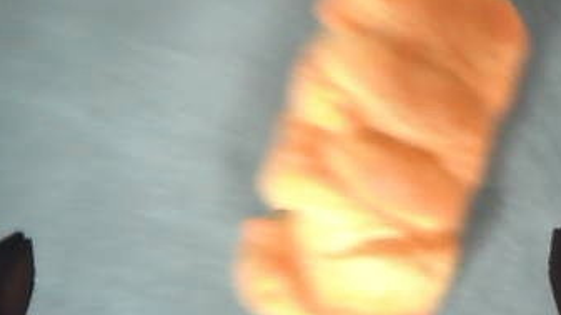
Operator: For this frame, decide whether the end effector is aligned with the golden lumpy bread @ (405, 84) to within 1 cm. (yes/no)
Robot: no
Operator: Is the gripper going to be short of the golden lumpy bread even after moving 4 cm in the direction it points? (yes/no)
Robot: yes
